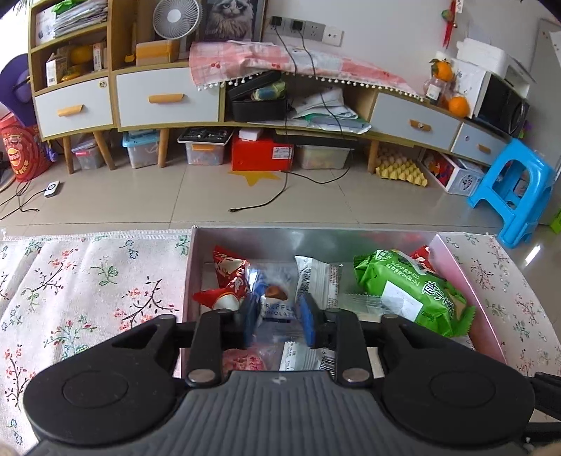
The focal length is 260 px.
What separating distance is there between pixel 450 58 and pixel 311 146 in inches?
35.09

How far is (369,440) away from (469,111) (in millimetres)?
1292

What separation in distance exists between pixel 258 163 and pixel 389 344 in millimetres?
929

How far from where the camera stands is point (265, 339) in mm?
138

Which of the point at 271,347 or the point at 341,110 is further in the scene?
the point at 341,110

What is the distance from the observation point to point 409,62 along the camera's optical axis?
91.0cm

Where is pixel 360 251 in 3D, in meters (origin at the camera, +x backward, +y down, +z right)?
(-0.237, 0.012, 0.077)

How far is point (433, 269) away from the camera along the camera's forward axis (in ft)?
0.82

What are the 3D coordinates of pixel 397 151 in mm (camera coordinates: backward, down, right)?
(-1214, -456, 623)

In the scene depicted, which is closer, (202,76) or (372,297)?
(372,297)

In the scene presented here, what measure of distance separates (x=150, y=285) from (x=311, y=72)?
0.81 metres

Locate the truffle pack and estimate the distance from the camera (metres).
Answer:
[277,298], 0.149 metres

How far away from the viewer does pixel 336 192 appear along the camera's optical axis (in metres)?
0.94

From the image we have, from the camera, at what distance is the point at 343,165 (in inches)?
40.63

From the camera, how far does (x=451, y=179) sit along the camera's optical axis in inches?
42.61

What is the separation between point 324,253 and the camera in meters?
0.24

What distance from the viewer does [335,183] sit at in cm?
98.5
